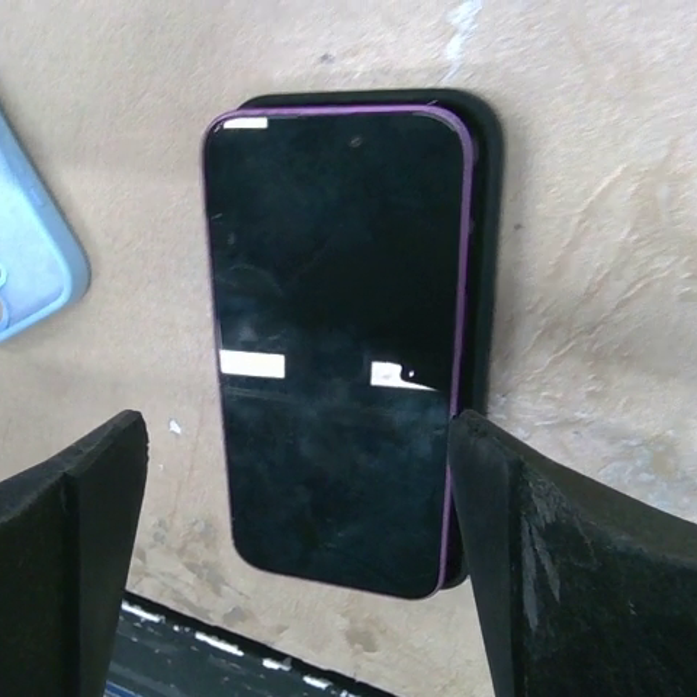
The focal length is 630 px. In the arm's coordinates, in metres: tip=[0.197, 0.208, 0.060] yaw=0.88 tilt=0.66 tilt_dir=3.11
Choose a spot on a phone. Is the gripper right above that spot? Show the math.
Phone: pixel (330, 349)
Going straight down, the gripper lands at: (346, 375)
Gap right in the image ≈ -0.004 m
Gap up in the image ≈ 0.007 m
Image right, in the arm's axes = (cos(yaw), sin(yaw)) = (cos(0.88), sin(0.88)) = (0.637, 0.771)
Image up, in the arm's axes = (-sin(yaw), cos(yaw)) = (-0.771, 0.637)
Move = gap right × image right + gap up × image up = -0.004 × (0.637, 0.771) + 0.007 × (-0.771, 0.637) = (-0.008, 0.001) m
Target = tip + move = (0.197, 0.208) + (-0.008, 0.001) = (0.189, 0.209) m
Length of the move = √((-0.008)² + 0.001²) = 0.008 m
Lined up (within 0.02 m)? 0.008 < 0.02, so yes
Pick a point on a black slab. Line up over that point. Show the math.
Black slab: pixel (485, 262)
Going straight down, the gripper lands at: (346, 375)
Gap right in the image ≈ 0.032 m
Gap up in the image ≈ 0.033 m
Image right, in the arm's axes = (cos(yaw), sin(yaw)) = (cos(0.88), sin(0.88)) = (0.637, 0.771)
Image up, in the arm's axes = (-sin(yaw), cos(yaw)) = (-0.771, 0.637)
Move = gap right × image right + gap up × image up = 0.032 × (0.637, 0.771) + 0.033 × (-0.771, 0.637) = (-0.005, 0.046) m
Target = tip + move = (0.197, 0.208) + (-0.005, 0.046) = (0.192, 0.254) m
Length of the move = √((-0.005)² + 0.046²) = 0.046 m
Lined up already (within 0.02 m)? 0.046 ≥ 0.02, so no
